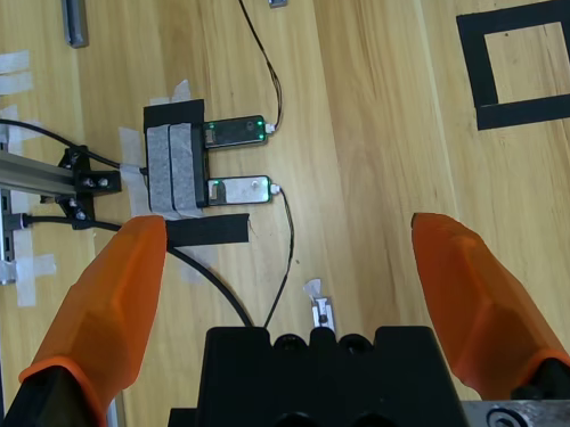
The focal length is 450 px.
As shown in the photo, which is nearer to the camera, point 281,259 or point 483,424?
point 483,424

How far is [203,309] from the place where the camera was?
0.386 meters

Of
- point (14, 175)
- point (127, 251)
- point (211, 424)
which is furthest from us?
point (14, 175)

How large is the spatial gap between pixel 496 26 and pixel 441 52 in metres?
0.051

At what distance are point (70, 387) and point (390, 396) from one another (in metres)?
0.060

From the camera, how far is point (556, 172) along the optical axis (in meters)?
0.369

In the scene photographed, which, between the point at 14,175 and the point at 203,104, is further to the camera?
the point at 203,104

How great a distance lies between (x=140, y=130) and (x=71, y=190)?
80 mm

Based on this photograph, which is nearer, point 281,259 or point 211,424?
point 211,424

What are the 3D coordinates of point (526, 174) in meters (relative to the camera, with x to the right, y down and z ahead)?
(0.198, -0.032, 0.370)

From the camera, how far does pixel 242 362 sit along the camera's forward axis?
0.077m

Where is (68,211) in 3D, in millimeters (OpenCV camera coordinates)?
(-189, -2, 383)

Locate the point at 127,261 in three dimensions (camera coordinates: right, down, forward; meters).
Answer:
(-0.040, 0.012, 0.113)

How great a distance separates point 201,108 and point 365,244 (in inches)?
7.33

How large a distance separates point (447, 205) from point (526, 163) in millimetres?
73

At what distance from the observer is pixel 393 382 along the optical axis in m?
0.074

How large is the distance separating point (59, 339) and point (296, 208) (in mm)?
302

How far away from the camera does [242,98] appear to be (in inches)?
15.50

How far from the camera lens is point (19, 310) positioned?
0.400 metres

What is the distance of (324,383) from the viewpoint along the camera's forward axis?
0.073 metres

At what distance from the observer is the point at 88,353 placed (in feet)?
0.301

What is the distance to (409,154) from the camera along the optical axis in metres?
0.379

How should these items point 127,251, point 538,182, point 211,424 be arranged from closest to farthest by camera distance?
point 211,424 < point 127,251 < point 538,182
